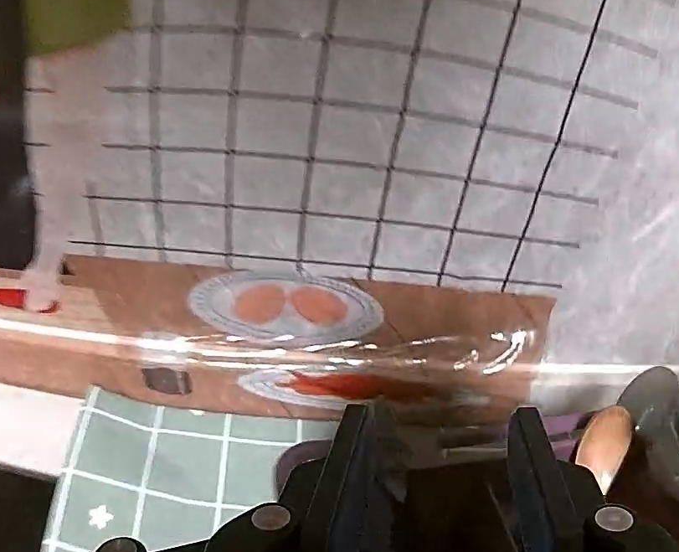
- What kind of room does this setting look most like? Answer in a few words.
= A kitchen or mock kitchen
- the depth at the spot @ (134, 472)? Measure in inches. Number only.
= 11.6
- Give the depth of the point at (602, 347) relative to the camera. Measure in inches. Number only.
= 13.0
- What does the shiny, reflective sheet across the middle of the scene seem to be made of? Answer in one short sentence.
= It seems to be made of clear plastic.
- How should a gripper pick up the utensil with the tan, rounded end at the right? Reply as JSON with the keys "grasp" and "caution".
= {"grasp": "close the jaws gently around its handle", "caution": "avoid knocking the dark utensil beside it"}
